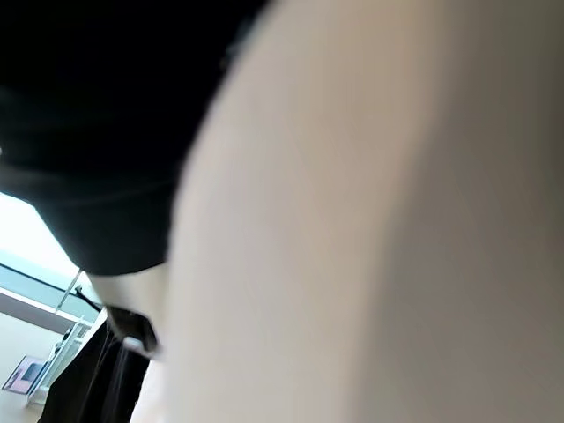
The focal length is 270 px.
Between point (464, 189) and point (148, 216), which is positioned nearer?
point (464, 189)

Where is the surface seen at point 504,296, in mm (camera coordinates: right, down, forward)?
(57, 19, 66)

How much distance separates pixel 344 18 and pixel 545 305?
84mm

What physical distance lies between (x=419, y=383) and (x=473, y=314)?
2.2cm

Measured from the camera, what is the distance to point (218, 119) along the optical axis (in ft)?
0.327

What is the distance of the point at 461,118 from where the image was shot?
6.4 centimetres

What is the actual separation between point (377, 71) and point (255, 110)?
0.045m

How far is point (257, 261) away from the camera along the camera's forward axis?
4.07 inches

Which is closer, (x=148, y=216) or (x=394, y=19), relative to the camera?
(x=394, y=19)

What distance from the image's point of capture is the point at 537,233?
63mm

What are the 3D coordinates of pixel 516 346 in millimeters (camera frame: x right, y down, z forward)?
(60, 31, 65)

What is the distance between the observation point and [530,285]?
0.063m

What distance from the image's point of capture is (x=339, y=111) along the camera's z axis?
87 mm

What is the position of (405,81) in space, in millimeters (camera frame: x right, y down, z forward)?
(32, -35, 66)

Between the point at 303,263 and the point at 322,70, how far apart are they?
0.066m

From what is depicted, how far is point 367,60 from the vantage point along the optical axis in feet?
0.230

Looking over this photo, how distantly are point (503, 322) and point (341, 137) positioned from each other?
64 millimetres

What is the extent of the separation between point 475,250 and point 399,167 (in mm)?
28

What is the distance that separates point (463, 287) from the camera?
0.067m

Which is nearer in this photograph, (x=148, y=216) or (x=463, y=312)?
(x=463, y=312)

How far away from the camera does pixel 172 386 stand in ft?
0.271
